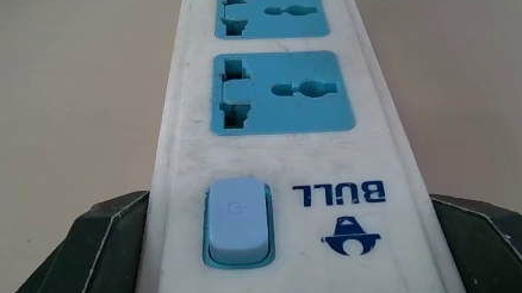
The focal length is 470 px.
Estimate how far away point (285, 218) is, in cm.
8.4
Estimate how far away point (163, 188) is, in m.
0.090
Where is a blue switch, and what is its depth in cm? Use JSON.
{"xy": [238, 218], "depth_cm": 8.0}
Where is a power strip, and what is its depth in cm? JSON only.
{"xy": [297, 260], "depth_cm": 7.8}
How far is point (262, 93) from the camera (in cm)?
11.0
